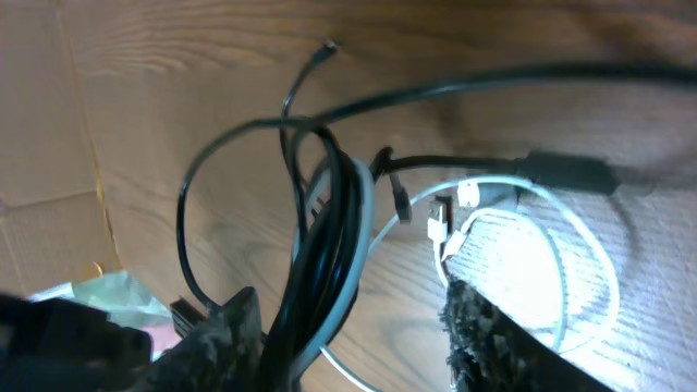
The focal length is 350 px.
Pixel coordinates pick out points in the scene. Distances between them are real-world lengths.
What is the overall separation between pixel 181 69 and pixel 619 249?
45.3 centimetres

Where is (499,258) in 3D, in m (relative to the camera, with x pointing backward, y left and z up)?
(-0.216, -0.095, -0.039)

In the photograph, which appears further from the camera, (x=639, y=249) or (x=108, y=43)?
(x=108, y=43)

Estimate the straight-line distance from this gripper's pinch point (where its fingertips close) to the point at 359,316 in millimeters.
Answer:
235

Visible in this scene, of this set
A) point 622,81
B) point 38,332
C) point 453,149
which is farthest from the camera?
point 453,149

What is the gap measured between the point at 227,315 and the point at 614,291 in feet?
0.637

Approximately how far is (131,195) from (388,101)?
0.617 meters

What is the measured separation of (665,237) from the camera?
0.160 metres

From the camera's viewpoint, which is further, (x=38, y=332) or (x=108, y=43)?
(x=108, y=43)

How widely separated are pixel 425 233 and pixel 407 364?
12.1 centimetres

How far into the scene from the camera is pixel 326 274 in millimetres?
85

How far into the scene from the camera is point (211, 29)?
1.182 ft

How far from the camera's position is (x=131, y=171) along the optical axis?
2.091 ft

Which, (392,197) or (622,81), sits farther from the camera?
(392,197)

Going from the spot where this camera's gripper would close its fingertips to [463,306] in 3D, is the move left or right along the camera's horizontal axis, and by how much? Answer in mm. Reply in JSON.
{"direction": "right", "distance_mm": 29}

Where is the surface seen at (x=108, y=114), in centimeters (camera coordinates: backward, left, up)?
(-65.0, 43.9, 14.8)

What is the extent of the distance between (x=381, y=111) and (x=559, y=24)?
11.3cm

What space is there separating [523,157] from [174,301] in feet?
2.155

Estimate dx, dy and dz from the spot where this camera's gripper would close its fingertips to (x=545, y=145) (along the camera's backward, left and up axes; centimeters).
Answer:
(-9.0, -10.5, 6.1)

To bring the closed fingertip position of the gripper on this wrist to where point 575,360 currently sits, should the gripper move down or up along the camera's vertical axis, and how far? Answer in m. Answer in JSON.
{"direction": "down", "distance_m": 0.061}

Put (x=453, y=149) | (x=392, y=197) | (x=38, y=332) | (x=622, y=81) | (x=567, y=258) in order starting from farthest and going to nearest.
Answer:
(x=392, y=197)
(x=453, y=149)
(x=567, y=258)
(x=622, y=81)
(x=38, y=332)

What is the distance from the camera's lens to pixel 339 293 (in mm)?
84

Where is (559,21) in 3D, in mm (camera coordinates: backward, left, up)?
(-167, -102, 83)

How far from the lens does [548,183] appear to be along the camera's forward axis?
188 mm

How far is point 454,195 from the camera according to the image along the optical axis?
22.7 centimetres

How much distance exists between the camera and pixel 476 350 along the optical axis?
0.258ft

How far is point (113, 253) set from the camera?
85.7cm
